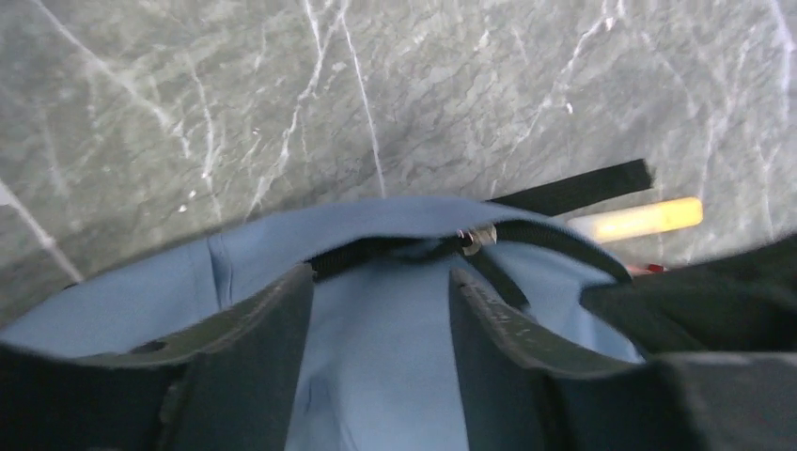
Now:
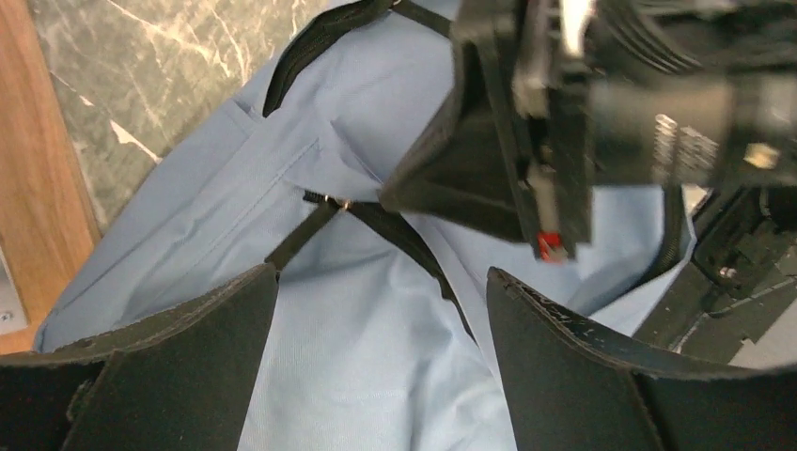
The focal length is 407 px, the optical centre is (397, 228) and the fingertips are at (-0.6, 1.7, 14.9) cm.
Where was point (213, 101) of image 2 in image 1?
[155, 185]
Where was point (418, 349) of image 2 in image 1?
out of view
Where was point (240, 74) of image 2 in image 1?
[203, 160]
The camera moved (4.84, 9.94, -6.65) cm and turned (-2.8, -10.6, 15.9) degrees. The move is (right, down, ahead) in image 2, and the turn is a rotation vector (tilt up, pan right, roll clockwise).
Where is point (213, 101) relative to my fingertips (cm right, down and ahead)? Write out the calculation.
Same point in image 1: (155, 185)
Lens distortion: small
Without the rotation = (155, 185) rotated by (2.8, 10.6, -15.9) degrees = (242, 222)
Disparity in y = 222 − 101 = 121 px
Pixels from centre = 222 − 228 = -6 px
Depth = (focal length × move down − pixels from centre × move ahead) / disparity = (407 × 9.94 − (-6) × (-6.65)) / 121 = (4045.58 − 39.9) / 121 = 4005.68 / 121 = 33.1 cm
Right of the camera ≈ -15.1 cm
Down from the camera ≈ -10.4 cm
From the fingertips = (right, down, depth) − fingertips = (-15.1, -10.4, 33.1) − (-0.6, 1.7, 14.9) = (-14.5, -12.1, 18.2) cm
Between the fingers? no
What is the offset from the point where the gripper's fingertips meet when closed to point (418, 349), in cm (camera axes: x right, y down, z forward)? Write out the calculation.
Same point in image 1: out of view, so can't triangulate
Depth by eye ≈ 25.0 cm
Right of the camera = (x − centre x) × depth / focal length = (418 − 397) × 25.0 / 407 = 1.3 cm
Down from the camera = (y − centre y) × depth / focal length = (349 − 228) × 25.0 / 407 = 7.4 cm
From the fingertips = (right, down, depth) − fingertips = (1.3, 7.4, 25.0) − (-0.6, 1.7, 14.9) = (1.9, 5.7, 10.1) cm
Between the fingers? no
